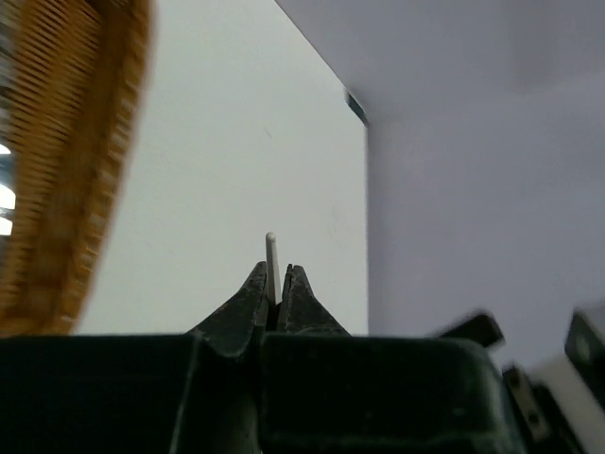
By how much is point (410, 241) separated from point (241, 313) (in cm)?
80.1

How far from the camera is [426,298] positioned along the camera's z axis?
0.805 m

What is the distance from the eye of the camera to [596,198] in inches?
26.86

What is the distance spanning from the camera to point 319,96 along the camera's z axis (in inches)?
26.08

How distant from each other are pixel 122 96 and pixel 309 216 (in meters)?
0.373

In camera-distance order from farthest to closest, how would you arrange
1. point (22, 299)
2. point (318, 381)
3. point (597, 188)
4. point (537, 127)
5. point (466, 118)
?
point (466, 118) → point (537, 127) → point (597, 188) → point (22, 299) → point (318, 381)

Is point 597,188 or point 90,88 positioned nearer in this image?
point 90,88

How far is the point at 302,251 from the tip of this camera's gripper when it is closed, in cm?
42.8

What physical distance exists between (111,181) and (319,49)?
0.540 m

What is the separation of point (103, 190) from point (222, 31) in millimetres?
297

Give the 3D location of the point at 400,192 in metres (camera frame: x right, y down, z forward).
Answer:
(0.249, -0.090, 0.880)

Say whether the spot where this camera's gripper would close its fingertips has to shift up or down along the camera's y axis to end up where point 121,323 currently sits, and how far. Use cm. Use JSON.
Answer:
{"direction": "down", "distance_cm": 6.2}

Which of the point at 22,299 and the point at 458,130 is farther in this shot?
the point at 458,130

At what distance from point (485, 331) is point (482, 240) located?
0.617 meters

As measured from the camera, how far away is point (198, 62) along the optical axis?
1.353ft

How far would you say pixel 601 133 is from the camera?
696mm

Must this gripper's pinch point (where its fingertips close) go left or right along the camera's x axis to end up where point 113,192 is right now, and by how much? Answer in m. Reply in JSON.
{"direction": "left", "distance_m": 0.118}

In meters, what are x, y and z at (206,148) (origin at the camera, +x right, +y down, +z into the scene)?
(-0.099, -0.092, 0.415)

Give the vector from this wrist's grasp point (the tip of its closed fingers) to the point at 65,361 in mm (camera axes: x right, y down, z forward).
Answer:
(-15, -5, -116)

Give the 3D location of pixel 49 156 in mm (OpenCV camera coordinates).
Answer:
(-177, -53, 265)

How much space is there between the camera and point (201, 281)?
0.396 m

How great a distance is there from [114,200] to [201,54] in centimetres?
24.3

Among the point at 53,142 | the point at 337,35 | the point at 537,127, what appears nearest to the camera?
the point at 53,142

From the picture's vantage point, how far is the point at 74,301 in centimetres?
22.5

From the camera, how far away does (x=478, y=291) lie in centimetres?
75.4

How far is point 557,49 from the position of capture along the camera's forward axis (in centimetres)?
65.0

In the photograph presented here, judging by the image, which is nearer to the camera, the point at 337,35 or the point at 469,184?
the point at 337,35
